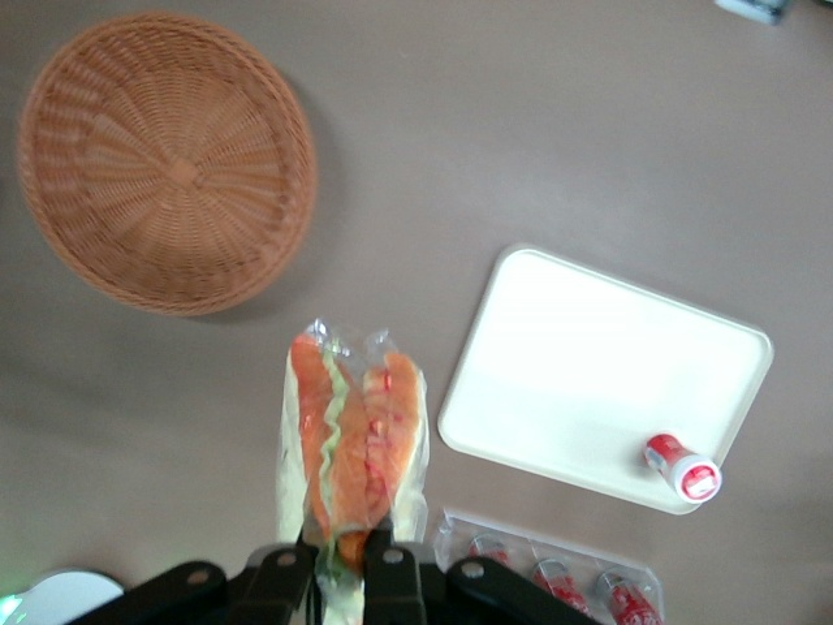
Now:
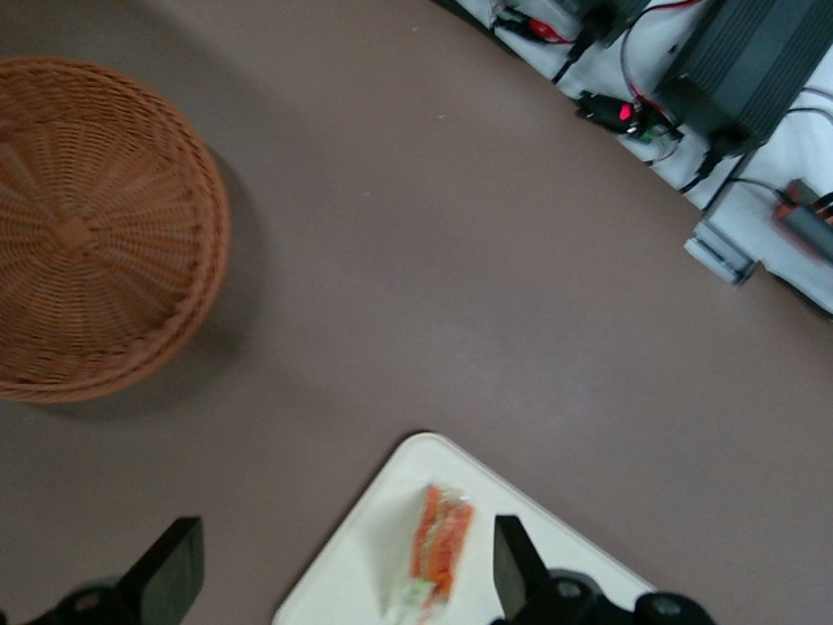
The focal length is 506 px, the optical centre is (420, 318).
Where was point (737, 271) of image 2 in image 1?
[775, 10]
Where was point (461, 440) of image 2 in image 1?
[548, 249]
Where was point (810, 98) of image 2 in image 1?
out of view
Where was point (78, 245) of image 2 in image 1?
[190, 181]
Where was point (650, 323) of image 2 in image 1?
[693, 92]
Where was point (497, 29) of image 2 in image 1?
out of view
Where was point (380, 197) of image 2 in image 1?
[418, 54]
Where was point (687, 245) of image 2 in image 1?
[718, 0]
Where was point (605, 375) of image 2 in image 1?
[661, 154]
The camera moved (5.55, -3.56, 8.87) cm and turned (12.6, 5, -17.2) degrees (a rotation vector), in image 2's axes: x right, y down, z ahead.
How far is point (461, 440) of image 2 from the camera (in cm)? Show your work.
In image 1: (548, 249)
Lens distortion: small
Corrected for the turn = (548, 249) rotated by (-12.6, -5, 17.2) degrees = (500, 393)
Shift in y = 393 − 440 = -47 px
Pixels from centre = 393 − 318 = 75 px
Depth = (focal length × move down − pixels from centre × move ahead) / shift = (506 × (-3.56) − 75 × 8.87) / (-47) = (-1801.36 − 665.25) / (-47) = -2466.61 / (-47) = 52.5 cm
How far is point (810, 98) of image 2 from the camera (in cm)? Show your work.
In image 1: out of view, so can't triangulate
Estimated depth ≈ 56.1 cm
